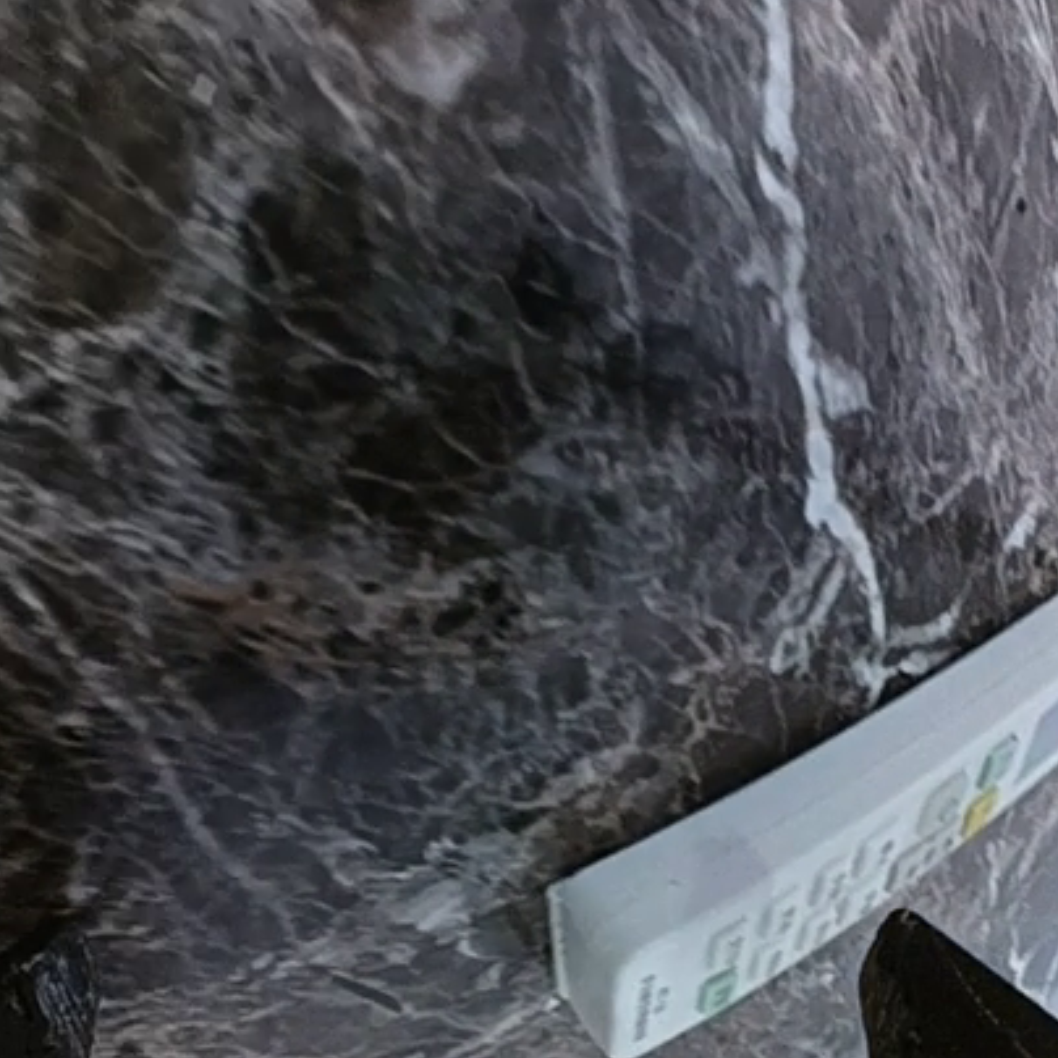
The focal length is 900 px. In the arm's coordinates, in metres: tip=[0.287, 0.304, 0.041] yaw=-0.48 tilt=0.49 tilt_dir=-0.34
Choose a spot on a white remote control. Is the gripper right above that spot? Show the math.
White remote control: at (676, 925)
Going straight down, the gripper lands at: (390, 847)
Offset right in the picture ≈ 0.037 m
Offset up in the picture ≈ -0.017 m
Picture right, in the arm's axes = (cos(yaw), sin(yaw)) = (cos(-0.48), sin(-0.48)) = (0.887, -0.462)
Picture up, in the arm's axes = (-sin(yaw), cos(yaw)) = (0.462, 0.887)
Move = offset right * picture right + offset up * picture up = 0.037 * (0.887, -0.462) + (-0.017) * (0.462, 0.887) = (0.025, -0.032) m
Target = tip + move = (0.287, 0.304) + (0.025, -0.032) = (0.312, 0.272) m
Length of the move = sqrt(0.025^2 + (-0.032)^2) = 0.041 m
Lined up (within 0.02 m)? 0.041 >= 0.02, so no
